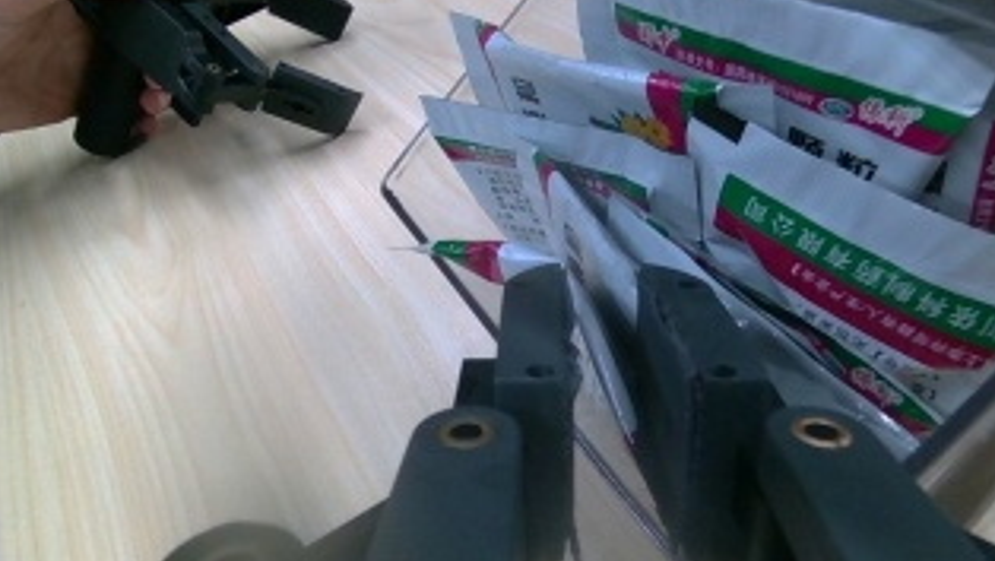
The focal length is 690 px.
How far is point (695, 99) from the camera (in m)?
0.116
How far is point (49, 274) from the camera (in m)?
0.301
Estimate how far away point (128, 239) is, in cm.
30.6
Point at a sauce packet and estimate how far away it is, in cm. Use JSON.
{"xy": [879, 83], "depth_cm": 9.8}
